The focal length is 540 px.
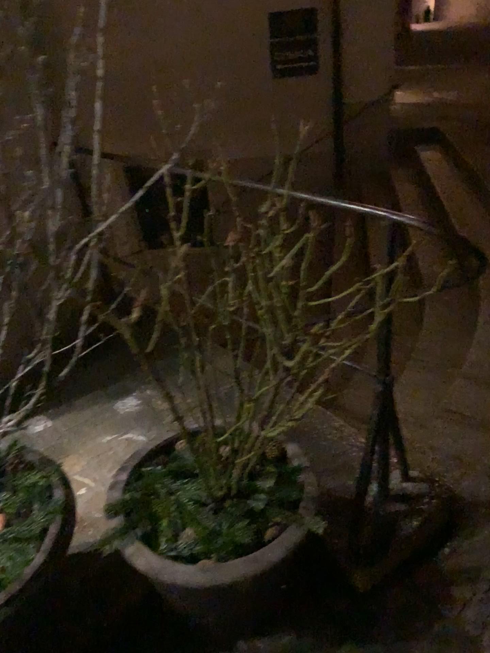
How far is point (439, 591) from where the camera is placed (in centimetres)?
145

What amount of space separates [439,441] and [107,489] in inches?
51.9

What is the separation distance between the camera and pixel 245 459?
1.24 metres

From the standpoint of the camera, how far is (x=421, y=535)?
5.16 feet

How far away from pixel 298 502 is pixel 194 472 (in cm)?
26

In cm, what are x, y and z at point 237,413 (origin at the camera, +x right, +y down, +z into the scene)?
(-1, 20, 117)

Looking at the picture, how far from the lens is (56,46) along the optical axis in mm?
1001

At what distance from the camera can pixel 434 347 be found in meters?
3.10

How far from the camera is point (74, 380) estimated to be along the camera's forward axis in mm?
2291

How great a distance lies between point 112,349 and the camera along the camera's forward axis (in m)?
2.48

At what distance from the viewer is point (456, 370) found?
2643 millimetres

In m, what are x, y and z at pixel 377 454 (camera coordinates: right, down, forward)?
(0.40, 0.40, 1.62)

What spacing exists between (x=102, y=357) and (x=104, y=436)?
0.53 m

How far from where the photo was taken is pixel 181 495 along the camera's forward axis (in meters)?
1.26

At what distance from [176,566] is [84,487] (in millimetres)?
490

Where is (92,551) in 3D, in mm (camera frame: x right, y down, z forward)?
(-345, 525, 1233)
